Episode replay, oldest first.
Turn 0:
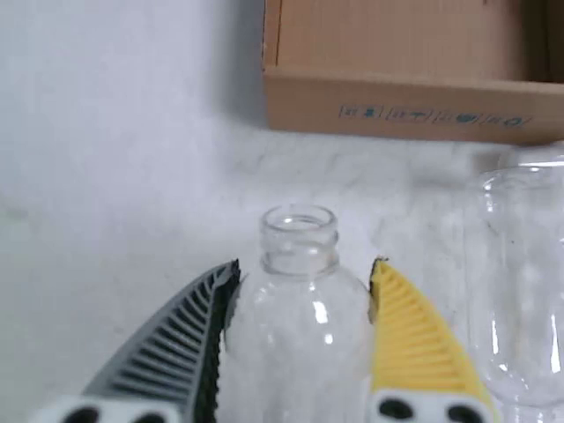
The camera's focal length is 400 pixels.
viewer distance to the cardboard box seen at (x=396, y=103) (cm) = 18.8
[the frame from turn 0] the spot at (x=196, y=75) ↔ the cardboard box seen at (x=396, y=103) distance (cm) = 12.3
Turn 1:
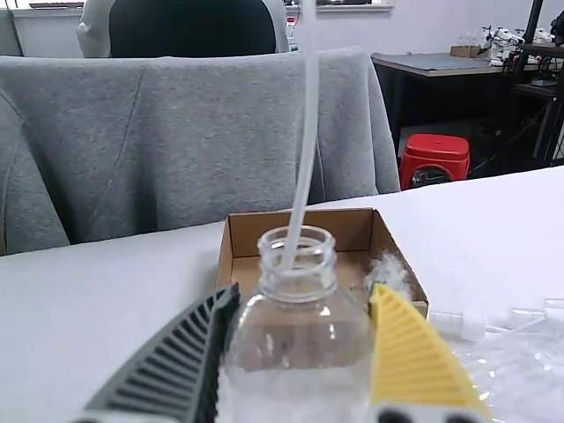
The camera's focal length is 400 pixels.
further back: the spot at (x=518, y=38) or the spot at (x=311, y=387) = spot at (x=518, y=38)
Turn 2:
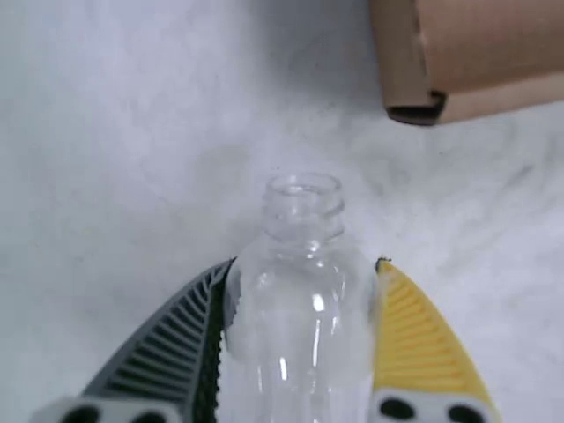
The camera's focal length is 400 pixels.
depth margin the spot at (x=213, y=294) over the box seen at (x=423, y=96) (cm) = 5.6
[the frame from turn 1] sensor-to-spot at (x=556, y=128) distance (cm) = 169.3
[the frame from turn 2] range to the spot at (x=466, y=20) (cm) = 12.8
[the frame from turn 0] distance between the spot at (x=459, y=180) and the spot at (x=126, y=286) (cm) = 18.8
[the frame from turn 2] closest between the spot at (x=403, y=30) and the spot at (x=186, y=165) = spot at (x=403, y=30)
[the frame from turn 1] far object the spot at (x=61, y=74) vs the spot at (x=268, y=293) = spot at (x=61, y=74)
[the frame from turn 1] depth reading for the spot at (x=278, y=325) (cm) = 10.6
